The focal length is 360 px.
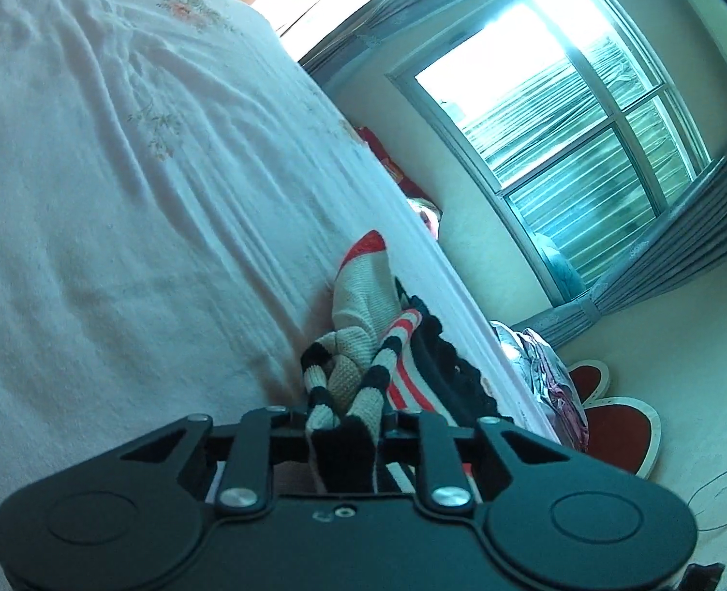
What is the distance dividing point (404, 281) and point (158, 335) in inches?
11.19

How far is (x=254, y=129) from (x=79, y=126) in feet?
0.557

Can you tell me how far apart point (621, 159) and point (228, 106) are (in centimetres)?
219.8

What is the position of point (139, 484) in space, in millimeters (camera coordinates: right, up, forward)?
(-44, -37, 54)

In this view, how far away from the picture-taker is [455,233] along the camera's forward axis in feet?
6.288

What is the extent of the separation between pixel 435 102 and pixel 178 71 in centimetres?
180.3

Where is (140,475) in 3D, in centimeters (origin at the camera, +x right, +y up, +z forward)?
(-4.5, -3.7, 5.7)

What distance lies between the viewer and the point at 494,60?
160.9 centimetres

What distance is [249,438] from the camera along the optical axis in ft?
0.272

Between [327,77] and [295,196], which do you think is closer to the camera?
[295,196]

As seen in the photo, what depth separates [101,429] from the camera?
3.47 inches

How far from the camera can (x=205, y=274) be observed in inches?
6.56

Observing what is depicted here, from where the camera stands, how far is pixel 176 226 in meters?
0.165

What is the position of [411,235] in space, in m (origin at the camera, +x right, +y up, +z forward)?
(0.067, 0.083, 0.491)

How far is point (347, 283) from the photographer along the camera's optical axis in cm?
21.9

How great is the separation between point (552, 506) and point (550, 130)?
213.9cm

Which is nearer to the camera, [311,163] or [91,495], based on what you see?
[91,495]

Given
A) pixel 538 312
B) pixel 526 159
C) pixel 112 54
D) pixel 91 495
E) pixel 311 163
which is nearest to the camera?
pixel 91 495

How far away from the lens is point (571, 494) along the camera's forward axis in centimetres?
5.5

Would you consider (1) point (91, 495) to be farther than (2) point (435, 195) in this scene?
No

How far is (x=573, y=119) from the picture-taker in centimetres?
159.6

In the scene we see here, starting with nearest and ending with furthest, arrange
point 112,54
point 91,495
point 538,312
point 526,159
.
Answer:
point 91,495
point 112,54
point 526,159
point 538,312

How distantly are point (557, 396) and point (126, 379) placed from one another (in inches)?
52.53
